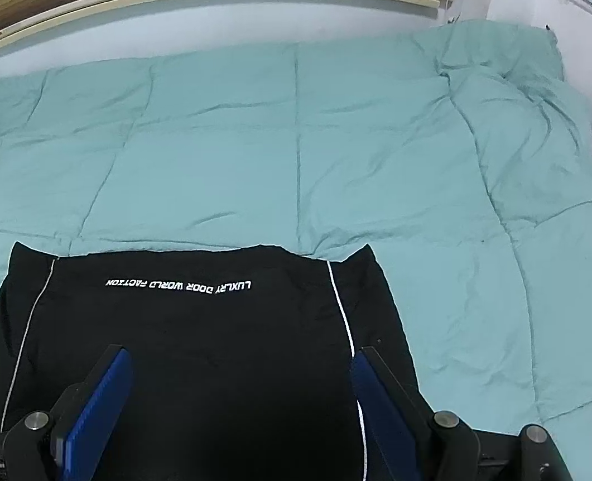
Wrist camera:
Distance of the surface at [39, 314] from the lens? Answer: approx. 32.3 centimeters
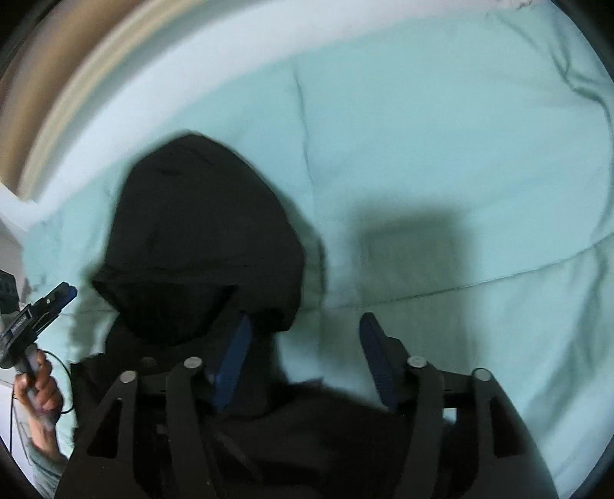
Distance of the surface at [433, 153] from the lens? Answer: approx. 17.3 centimeters
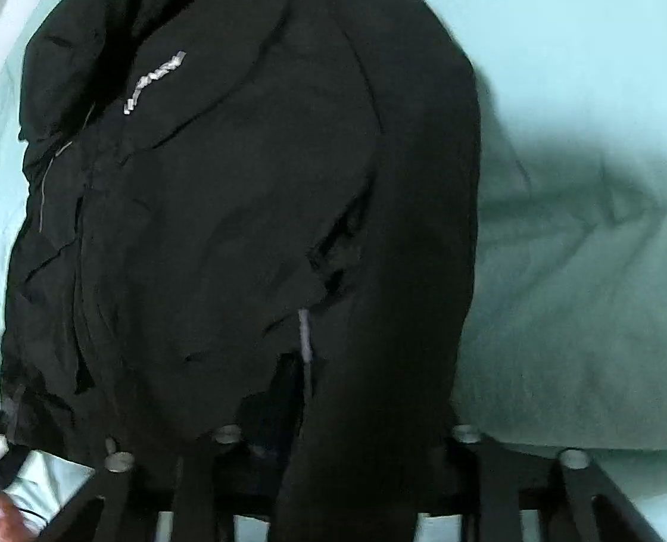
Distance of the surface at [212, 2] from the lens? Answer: approx. 20.1 centimeters
